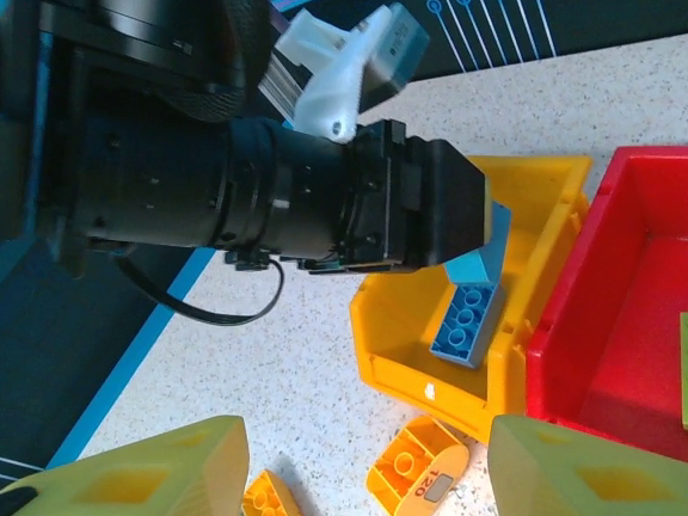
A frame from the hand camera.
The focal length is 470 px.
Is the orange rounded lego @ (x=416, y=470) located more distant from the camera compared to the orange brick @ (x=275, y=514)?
No
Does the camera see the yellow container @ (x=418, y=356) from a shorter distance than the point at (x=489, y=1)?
Yes
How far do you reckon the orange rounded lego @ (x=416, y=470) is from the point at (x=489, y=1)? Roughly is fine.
About 44 centimetres
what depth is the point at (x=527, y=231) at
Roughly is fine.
About 35 centimetres
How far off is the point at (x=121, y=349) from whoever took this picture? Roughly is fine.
About 67 centimetres
